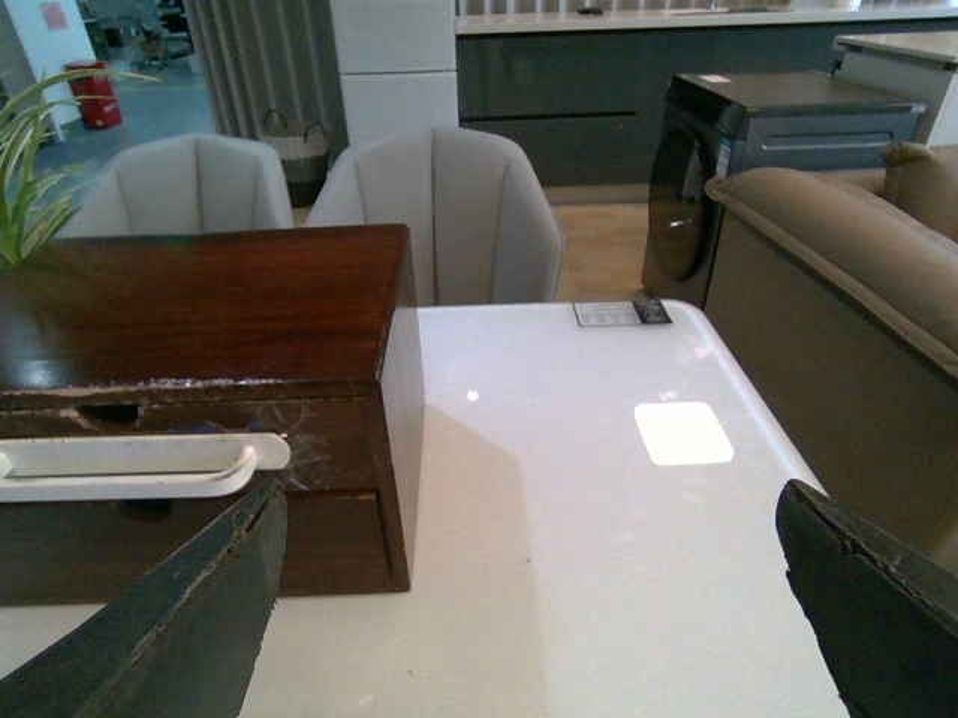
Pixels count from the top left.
Left or right of the claw is the handle at (81,467)? left
tcp to the handle at (81,467) along the approach axis, how far
Answer in inches. No need to be exact. Number only. 8
